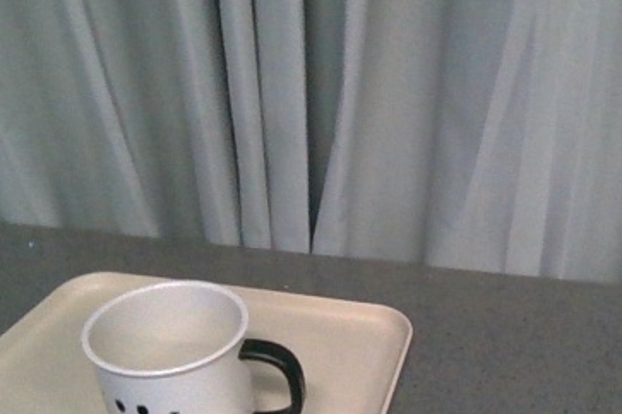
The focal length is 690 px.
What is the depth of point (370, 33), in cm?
52.5
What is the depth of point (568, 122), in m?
0.53
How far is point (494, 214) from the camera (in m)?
0.58
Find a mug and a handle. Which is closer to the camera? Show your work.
Mug: at (167, 346), depth ≈ 44.3 cm
Handle: at (273, 354), depth ≈ 39.1 cm
Compare the depths: 39.1 < 44.3
Closer to the camera: handle
